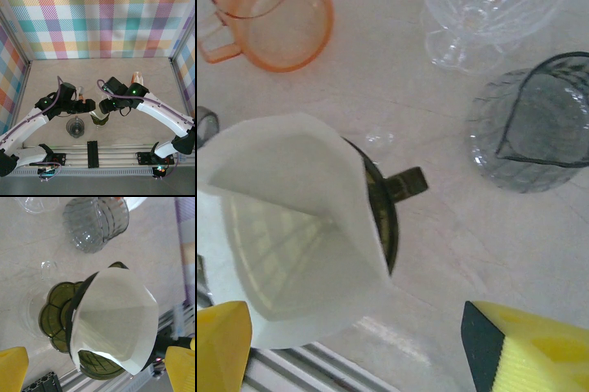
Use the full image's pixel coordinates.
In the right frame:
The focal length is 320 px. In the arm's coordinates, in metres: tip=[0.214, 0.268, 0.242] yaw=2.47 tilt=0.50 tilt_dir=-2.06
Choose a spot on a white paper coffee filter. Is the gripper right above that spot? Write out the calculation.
White paper coffee filter: pixel (282, 237)
Spot straight below the gripper: (368, 278)
Offset right in the image: about -0.054 m
Offset up in the image: about 0.016 m
Image right, in the arm's axes = (cos(yaw), sin(yaw)) = (cos(2.47), sin(2.47)) = (-0.783, 0.622)
Image up, in the arm's axes = (-sin(yaw), cos(yaw)) = (-0.622, -0.783)
Move = offset right * image right + offset up * image up = -0.054 * (-0.783, 0.622) + 0.016 * (-0.622, -0.783) = (0.032, -0.046) m
Target = tip + move = (0.214, 0.268) + (0.032, -0.046) = (0.246, 0.222) m
Distance to move = sqrt(0.032^2 + (-0.046)^2) = 0.056 m
Lined up (within 0.02 m)? 0.056 >= 0.02, so no
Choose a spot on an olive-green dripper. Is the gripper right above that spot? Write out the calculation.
Olive-green dripper: pixel (404, 184)
Spot straight below the gripper: (368, 278)
Offset right in the image: about 0.019 m
Offset up in the image: about 0.044 m
Image right, in the arm's axes = (cos(yaw), sin(yaw)) = (cos(2.47), sin(2.47)) = (-0.783, 0.622)
Image up, in the arm's axes = (-sin(yaw), cos(yaw)) = (-0.622, -0.783)
Move = offset right * image right + offset up * image up = 0.019 * (-0.783, 0.622) + 0.044 * (-0.622, -0.783) = (-0.042, -0.023) m
Target = tip + move = (0.214, 0.268) + (-0.042, -0.023) = (0.172, 0.245) m
Distance to move = sqrt((-0.042)^2 + (-0.023)^2) = 0.048 m
Lined up (within 0.02 m)? 0.048 >= 0.02, so no
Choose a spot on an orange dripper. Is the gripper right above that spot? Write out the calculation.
Orange dripper: pixel (278, 28)
Spot straight below the gripper: (368, 278)
Offset right in the image: about -0.100 m
Offset up in the image: about 0.223 m
Image right, in the arm's axes = (cos(yaw), sin(yaw)) = (cos(2.47), sin(2.47)) = (-0.783, 0.622)
Image up, in the arm's axes = (-sin(yaw), cos(yaw)) = (-0.622, -0.783)
Move = offset right * image right + offset up * image up = -0.100 * (-0.783, 0.622) + 0.223 * (-0.622, -0.783) = (-0.060, -0.237) m
Target = tip + move = (0.214, 0.268) + (-0.060, -0.237) = (0.154, 0.031) m
Distance to move = sqrt((-0.060)^2 + (-0.237)^2) = 0.244 m
Lined up (within 0.02 m)? 0.244 >= 0.02, so no
